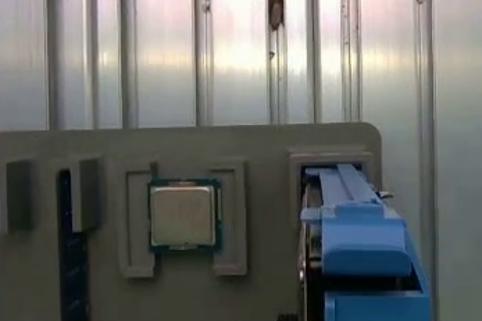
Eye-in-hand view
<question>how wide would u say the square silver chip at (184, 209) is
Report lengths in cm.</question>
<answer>About 3.3 centimetres, judging by the image.</answer>
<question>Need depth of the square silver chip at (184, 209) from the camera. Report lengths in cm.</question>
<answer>Maybe 27.7 centimetres.</answer>
